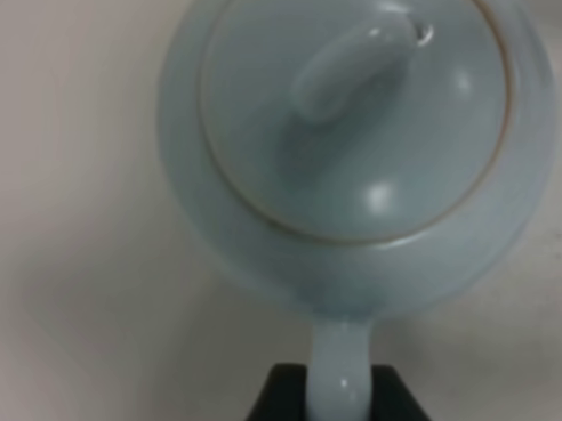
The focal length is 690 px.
Question: What's the z-distance of the point at x=175, y=18 from the camera?
Answer: approx. 9.0 inches

Question: What's the distance from my viewpoint to the point at x=532, y=172?
Answer: approx. 7.1 inches

Question: What's the 3D distance the point at x=532, y=172 to the point at x=101, y=212?
Answer: approx. 5.4 inches

Question: What distance is the point at x=129, y=59 from the camera at?
Answer: approx. 9.2 inches

Question: does the point at x=515, y=163 sit closer to the lens than the point at x=19, y=99 does
Answer: yep

Question: need distance the point at x=483, y=310 to the point at x=175, y=18
Answer: approx. 5.2 inches

Question: How far is the point at x=483, y=310 from where the picture was taken?
Answer: approx. 7.2 inches

Question: Report the depth value at the point at x=101, y=212.
Answer: approx. 9.2 inches

